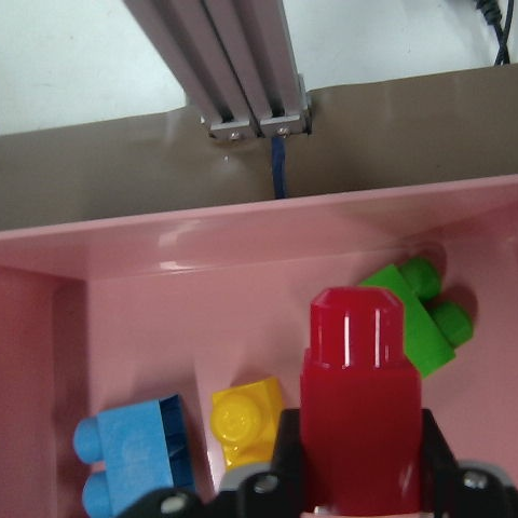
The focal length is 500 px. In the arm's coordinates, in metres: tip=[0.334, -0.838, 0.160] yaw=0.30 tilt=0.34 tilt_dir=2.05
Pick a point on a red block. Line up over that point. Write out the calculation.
Red block: at (360, 412)
Spot straight below the gripper: (355, 439)
Error right in the picture ≈ 0.002 m
Error up in the picture ≈ 0.011 m
Picture right, in the arm's axes = (cos(yaw), sin(yaw)) = (cos(0.30), sin(0.30)) = (0.955, 0.296)
Picture up, in the arm's axes = (-sin(yaw), cos(yaw)) = (-0.296, 0.955)
Move = error right × picture right + error up × picture up = 0.002 × (0.955, 0.296) + 0.011 × (-0.296, 0.955) = (-0.001, 0.011) m
Goal = tip + move = (0.334, -0.838) + (-0.001, 0.011) = (0.333, -0.827) m
Length of the move = √((-0.001)² + 0.011²) = 0.011 m
Lined up already (within 0.02 m)? 0.011 < 0.02, so yes
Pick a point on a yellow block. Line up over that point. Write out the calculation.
Yellow block: at (245, 416)
Spot straight below the gripper: (355, 439)
Error right in the picture ≈ -0.056 m
Error up in the picture ≈ 0.001 m
Picture right, in the arm's axes = (cos(yaw), sin(yaw)) = (cos(0.30), sin(0.30)) = (0.955, 0.296)
Picture up, in the arm's axes = (-sin(yaw), cos(yaw)) = (-0.296, 0.955)
Move = error right × picture right + error up × picture up = -0.056 × (0.955, 0.296) + 0.001 × (-0.296, 0.955) = (-0.054, -0.016) m
Goal = tip + move = (0.334, -0.838) + (-0.054, -0.016) = (0.280, -0.854) m
Length of the move = √((-0.054)² + (-0.016)²) = 0.056 m
Lined up already (within 0.02 m)? 0.056 ≥ 0.02, so no
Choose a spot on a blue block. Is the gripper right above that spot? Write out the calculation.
Blue block: at (139, 439)
Spot straight below the gripper: (355, 439)
Error right in the picture ≈ -0.121 m
Error up in the picture ≈ -0.013 m
Picture right, in the arm's axes = (cos(yaw), sin(yaw)) = (cos(0.30), sin(0.30)) = (0.955, 0.296)
Picture up, in the arm's axes = (-sin(yaw), cos(yaw)) = (-0.296, 0.955)
Move = error right × picture right + error up × picture up = -0.121 × (0.955, 0.296) + (-0.013) × (-0.296, 0.955) = (-0.112, -0.048) m
Goal = tip + move = (0.334, -0.838) + (-0.112, -0.048) = (0.222, -0.886) m
Length of the move = √((-0.112)² + (-0.048)²) = 0.122 m
Lined up (within 0.02 m)? 0.122 ≥ 0.02, so no
